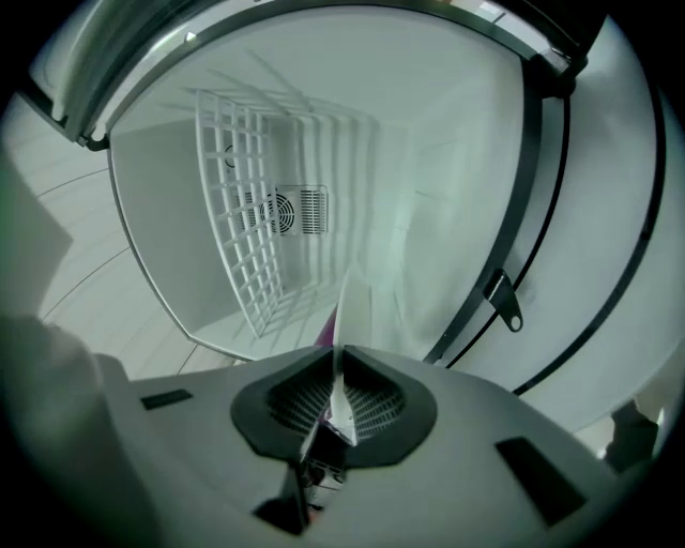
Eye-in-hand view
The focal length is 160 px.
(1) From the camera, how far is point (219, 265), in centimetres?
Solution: 30.4 centimetres
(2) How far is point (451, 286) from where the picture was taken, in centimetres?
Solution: 13.5 centimetres
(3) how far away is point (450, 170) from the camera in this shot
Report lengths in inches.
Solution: 5.2 inches
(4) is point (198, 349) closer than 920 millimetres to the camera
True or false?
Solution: false
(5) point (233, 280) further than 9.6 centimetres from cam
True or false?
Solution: true
